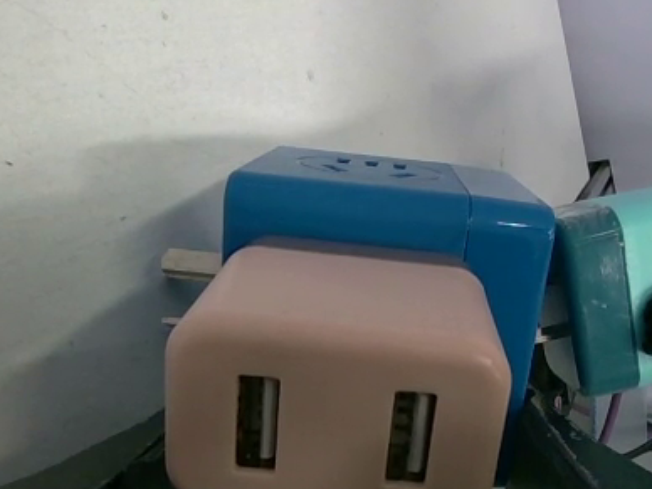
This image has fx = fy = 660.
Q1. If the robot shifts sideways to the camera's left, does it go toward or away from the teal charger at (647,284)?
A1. Away from

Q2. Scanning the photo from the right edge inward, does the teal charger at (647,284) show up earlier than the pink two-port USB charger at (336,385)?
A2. Yes

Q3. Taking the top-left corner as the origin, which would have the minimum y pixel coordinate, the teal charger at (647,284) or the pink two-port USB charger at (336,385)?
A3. The teal charger

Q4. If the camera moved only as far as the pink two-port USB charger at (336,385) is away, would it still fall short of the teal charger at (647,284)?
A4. Yes

